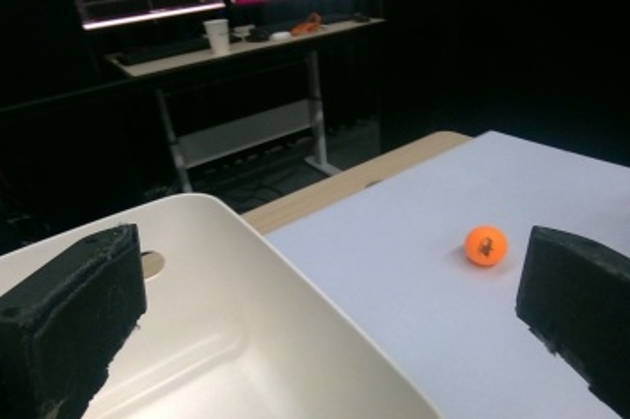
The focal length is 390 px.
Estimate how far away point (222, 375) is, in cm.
32.2
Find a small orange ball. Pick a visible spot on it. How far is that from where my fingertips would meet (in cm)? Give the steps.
Where the fingertips would meet: pixel (329, 238), depth ~ 11.4 cm
Small orange ball: pixel (485, 244), depth ~ 38.1 cm
Ahead = object depth - fingertip depth = 38.1 - 11.4 = 26.7 cm
Right of the fingertips ~ 17.8 cm
Down from the fingertips ~ 2.3 cm
Straight-line distance = sqrt(ahead**2 + right**2 + down**2) = sqrt(26.7**2 + 17.8**2 + 2.3**2) = 32.2 cm
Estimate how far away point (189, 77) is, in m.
1.06
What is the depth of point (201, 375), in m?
0.32
